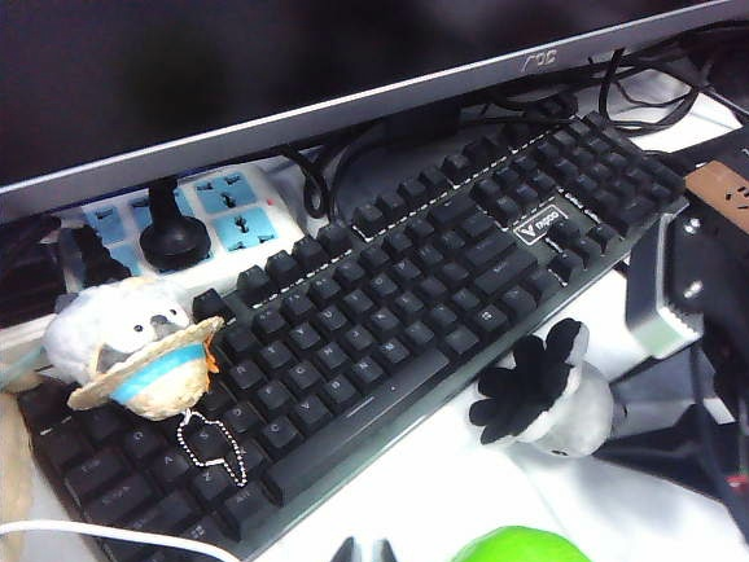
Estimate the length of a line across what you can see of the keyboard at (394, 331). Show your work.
Real size ≈ 43.2 cm
Edge pixels: (72, 513), (673, 175)
Size in the image = √((673 - 72)² + (513 - 175)²) = 690 px
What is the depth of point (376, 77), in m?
0.293
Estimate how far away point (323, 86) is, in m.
0.280
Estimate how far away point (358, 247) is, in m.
0.369
